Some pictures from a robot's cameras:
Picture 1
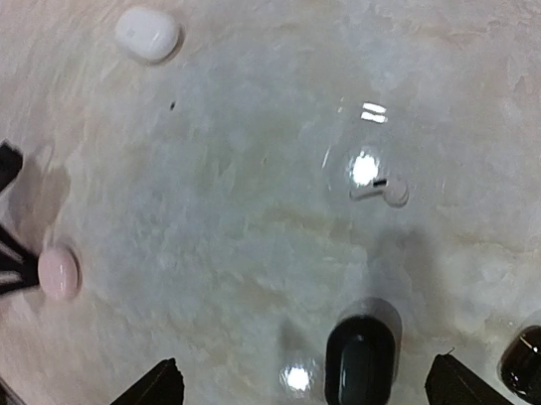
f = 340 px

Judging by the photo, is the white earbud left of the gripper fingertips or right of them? Right
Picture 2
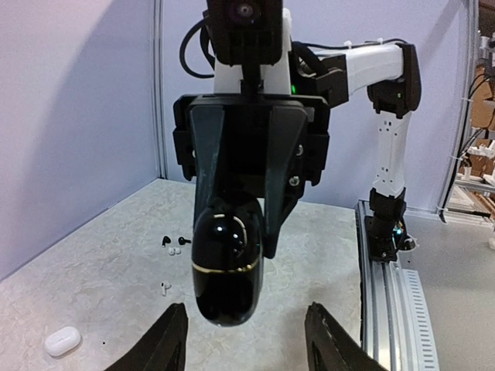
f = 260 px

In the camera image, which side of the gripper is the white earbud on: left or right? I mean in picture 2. Left
